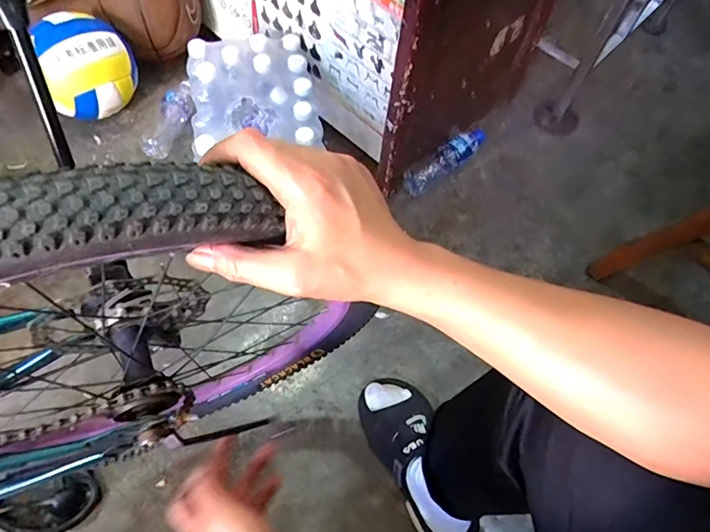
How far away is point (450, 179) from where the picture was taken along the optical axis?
106.8 cm

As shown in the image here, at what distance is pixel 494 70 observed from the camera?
1.02 metres

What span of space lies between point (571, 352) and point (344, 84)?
79.3 cm

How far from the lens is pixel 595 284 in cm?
103.9

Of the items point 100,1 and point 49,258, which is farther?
point 100,1

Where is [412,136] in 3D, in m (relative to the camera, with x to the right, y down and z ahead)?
(0.112, -0.253, 0.928)

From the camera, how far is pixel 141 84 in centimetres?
112.3

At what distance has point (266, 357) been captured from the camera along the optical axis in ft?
1.95

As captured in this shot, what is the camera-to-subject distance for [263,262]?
0.28m

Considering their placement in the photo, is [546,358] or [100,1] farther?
[100,1]

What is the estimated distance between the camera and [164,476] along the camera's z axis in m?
0.76

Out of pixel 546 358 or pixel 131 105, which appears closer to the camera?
pixel 546 358

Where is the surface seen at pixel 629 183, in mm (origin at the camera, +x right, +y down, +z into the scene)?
(575, -172, 996)

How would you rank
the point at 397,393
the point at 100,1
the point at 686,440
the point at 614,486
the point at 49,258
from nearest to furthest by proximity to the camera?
the point at 49,258, the point at 686,440, the point at 614,486, the point at 397,393, the point at 100,1

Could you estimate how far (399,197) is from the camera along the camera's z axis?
1012 millimetres

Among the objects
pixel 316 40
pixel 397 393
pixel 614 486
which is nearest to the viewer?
pixel 614 486

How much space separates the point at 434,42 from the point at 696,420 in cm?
65.0

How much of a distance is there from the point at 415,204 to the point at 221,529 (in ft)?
2.46

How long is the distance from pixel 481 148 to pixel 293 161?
910 mm

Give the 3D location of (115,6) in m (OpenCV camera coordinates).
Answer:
(-0.507, -0.549, 1.004)

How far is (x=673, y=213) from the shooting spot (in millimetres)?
1023

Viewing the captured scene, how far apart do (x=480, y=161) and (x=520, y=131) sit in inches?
5.28

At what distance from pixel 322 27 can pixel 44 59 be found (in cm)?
53.3
